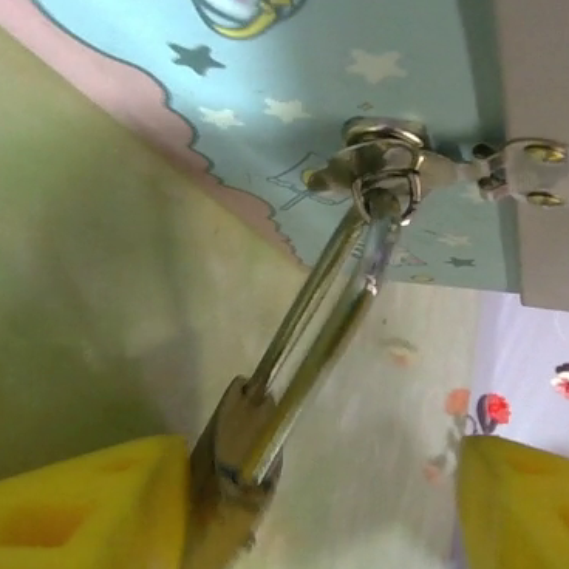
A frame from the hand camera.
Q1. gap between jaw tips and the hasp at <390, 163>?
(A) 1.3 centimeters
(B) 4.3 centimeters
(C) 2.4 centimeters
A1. B

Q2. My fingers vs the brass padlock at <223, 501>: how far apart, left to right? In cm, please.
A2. Left 1.5 centimeters

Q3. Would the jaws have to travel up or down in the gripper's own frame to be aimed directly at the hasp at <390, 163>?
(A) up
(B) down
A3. A

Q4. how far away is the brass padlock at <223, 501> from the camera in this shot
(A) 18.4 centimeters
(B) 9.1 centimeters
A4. B

